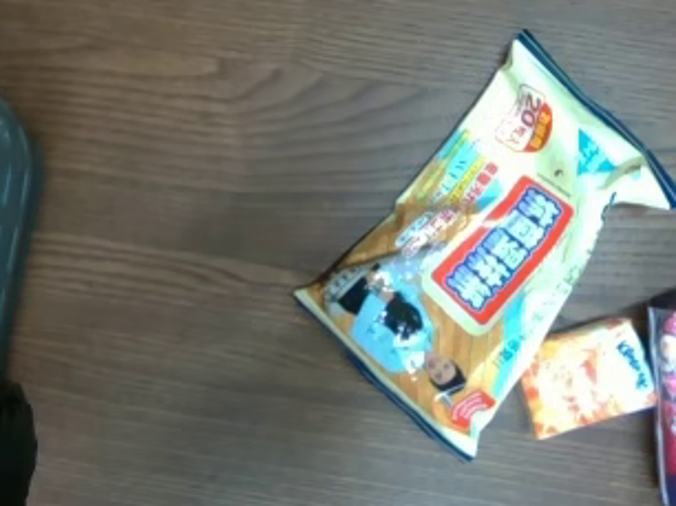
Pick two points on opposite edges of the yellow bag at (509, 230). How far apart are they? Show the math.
Real size ≈ 20.5 cm
Edge pixels: (376, 382), (610, 115)
Size in the image = √((610 − 376)² + (382 − 115)²) = 355 px
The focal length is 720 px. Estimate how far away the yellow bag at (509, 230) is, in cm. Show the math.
Distance = focal length × real size ÷ size in the image = 720 × 20.5 ÷ 355 = 41.6 cm
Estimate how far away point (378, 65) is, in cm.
45.9
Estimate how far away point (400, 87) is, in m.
0.46
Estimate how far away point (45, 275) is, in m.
0.44
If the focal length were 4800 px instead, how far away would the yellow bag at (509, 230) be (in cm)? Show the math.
Distance = focal length × real size ÷ size in the image = 4800 × 20.5 ÷ 355 = 277.2 cm
